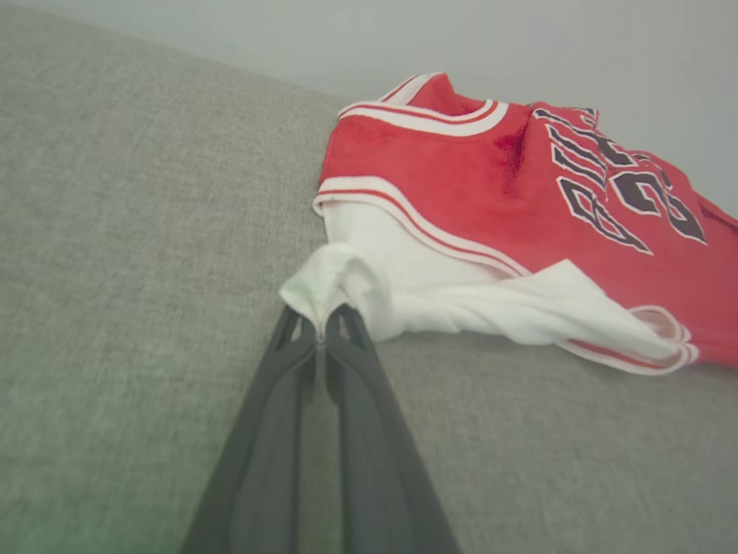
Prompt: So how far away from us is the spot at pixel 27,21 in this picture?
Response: 19.5 cm

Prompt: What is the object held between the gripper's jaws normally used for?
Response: It is normally worn as clothing on the upper body.

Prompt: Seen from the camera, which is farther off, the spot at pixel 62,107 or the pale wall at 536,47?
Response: The pale wall at 536,47

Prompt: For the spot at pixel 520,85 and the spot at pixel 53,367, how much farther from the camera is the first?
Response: 31.2 cm

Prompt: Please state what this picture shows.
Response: The picture shows a dark gripper grasping the white sleeve of a red and white jersey-style top on a grey surface.

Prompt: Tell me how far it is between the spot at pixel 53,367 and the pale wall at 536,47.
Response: 45.7 cm

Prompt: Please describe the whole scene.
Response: A dark two-fingered gripper is pinching the white sleeve of a red and white sports-style top with dark lettering and numbers. The top lies on a grey, fabric-like surface. A plain, pale background is visible beyond the surface.

